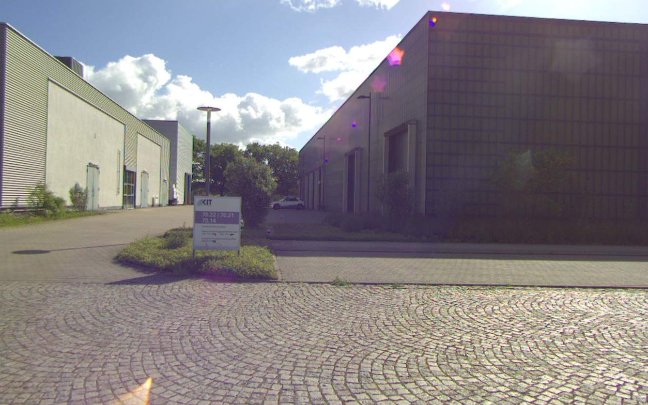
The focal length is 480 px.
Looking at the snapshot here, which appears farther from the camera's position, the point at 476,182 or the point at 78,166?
the point at 78,166

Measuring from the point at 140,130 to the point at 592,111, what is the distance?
39922 mm

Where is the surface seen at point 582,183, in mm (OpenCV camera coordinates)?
(11280, -816, 21585)

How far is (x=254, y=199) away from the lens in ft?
62.1

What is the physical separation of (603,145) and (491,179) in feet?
30.5

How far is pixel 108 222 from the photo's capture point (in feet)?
60.6

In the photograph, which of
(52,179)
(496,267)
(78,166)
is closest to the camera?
(496,267)

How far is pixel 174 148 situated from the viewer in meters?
69.5

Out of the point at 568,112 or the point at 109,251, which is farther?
the point at 568,112

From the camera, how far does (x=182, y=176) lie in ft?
255

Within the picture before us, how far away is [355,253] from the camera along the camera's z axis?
37.5ft

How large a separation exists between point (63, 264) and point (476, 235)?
1311 cm

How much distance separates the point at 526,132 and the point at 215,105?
1644 centimetres

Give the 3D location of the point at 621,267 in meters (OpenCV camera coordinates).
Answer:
(6.49, 1.35, 10.88)

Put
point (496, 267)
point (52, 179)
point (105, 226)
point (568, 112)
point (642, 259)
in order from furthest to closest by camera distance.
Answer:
point (52, 179) → point (568, 112) → point (105, 226) → point (642, 259) → point (496, 267)

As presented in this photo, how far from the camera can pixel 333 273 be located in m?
8.28

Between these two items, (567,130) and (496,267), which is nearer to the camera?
(496,267)

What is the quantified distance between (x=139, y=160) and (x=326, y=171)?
20215 millimetres

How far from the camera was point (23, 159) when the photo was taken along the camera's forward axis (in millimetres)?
23292

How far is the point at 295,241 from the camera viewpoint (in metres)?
13.3

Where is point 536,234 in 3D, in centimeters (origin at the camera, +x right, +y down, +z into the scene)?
(752, 110, 1748)

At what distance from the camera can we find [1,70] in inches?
825

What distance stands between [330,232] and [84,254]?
318 inches
